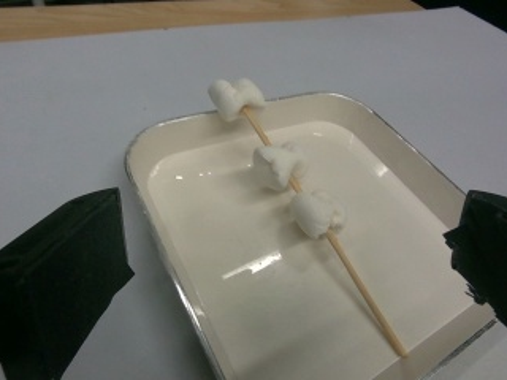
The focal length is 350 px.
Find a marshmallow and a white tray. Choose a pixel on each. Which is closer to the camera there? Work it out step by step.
Marshmallow: at (236, 95), depth ≈ 17.6 cm
White tray: at (285, 325), depth ≈ 13.5 cm
Depths: 13.5 < 17.6
Closer: white tray
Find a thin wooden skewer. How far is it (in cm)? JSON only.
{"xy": [295, 186], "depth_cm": 17.3}
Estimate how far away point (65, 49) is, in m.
0.235
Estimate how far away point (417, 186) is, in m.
0.193
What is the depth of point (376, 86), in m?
0.274
